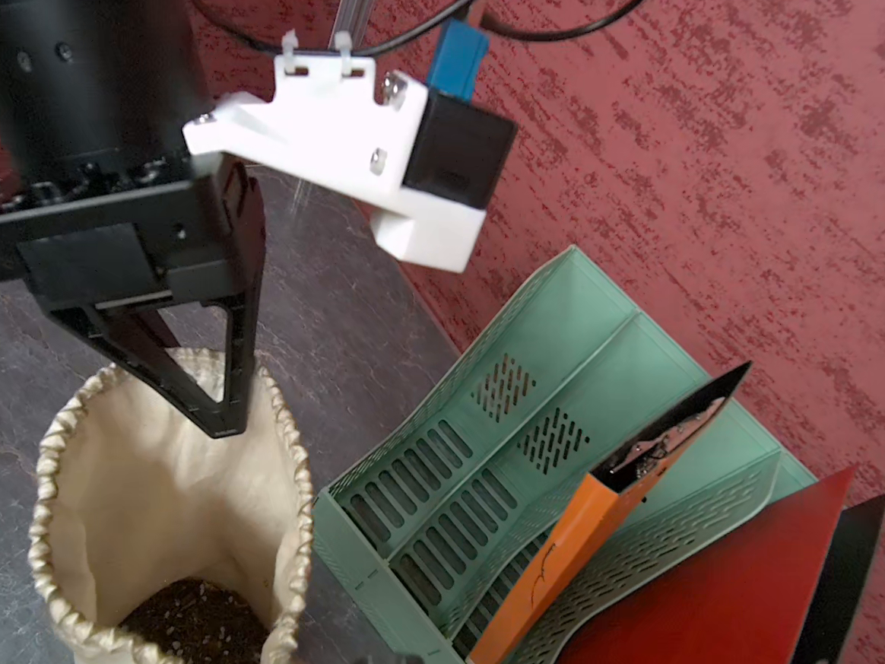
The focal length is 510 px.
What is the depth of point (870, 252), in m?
0.405
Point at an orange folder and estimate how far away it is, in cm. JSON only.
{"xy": [626, 476], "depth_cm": 29.2}
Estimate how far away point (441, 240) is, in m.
0.162
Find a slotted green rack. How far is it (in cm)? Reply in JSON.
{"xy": [539, 359], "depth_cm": 55.3}
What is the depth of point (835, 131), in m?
0.401
